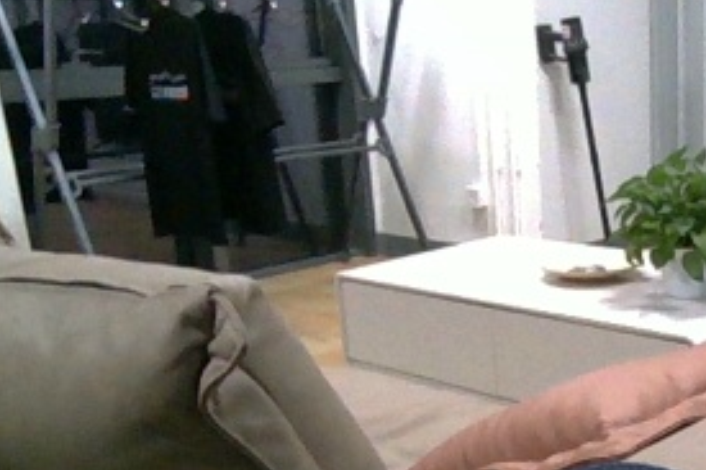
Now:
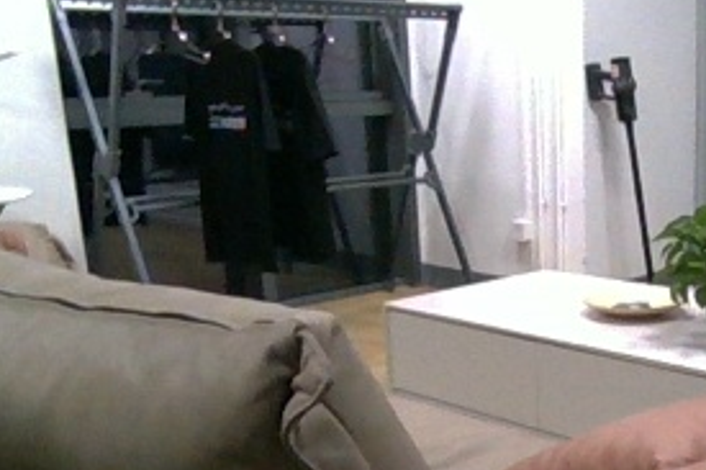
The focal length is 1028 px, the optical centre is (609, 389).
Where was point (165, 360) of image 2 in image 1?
[78, 330]
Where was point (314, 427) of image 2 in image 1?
[233, 394]
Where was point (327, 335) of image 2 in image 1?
[244, 299]
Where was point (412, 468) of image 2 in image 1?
[342, 434]
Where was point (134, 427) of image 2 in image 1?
[48, 400]
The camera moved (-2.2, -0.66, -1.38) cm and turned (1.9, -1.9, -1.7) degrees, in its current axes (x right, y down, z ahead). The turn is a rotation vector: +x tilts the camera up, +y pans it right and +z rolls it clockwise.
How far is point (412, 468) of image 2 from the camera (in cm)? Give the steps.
In image 1: (342, 434)
Lens distortion: small
With the camera's turn undone = (342, 434) rotated by (-1.9, 1.9, 1.7) degrees = (376, 460)
Parallax in x = 376 - 412 = -36 px
Pixels from centre = 376 - 609 = -233 px
Depth = (focal length * move right - pixels from centre * move ahead) / parallax = (1028 * (-2.2) - (-233) * (-1.38)) / (-36) = (-2261.6 - 321.54) / (-36) = -2583.14 / (-36) = 71.8 cm
